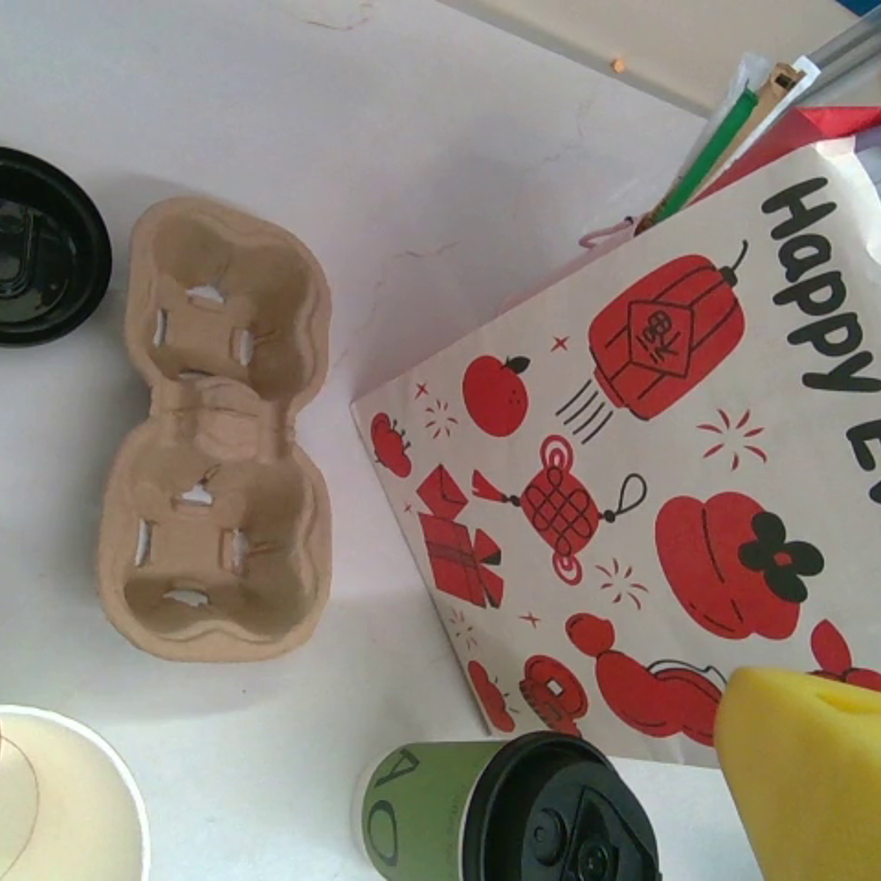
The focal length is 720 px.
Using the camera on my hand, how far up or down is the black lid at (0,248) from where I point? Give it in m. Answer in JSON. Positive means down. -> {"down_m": -0.009}
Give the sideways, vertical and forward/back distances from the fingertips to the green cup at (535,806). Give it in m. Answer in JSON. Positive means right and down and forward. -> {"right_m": 0.068, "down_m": 0.164, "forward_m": 0.110}
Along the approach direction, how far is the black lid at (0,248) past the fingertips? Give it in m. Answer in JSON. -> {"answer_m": 0.262}
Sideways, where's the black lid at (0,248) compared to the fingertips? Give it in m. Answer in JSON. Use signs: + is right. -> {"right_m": -0.159}
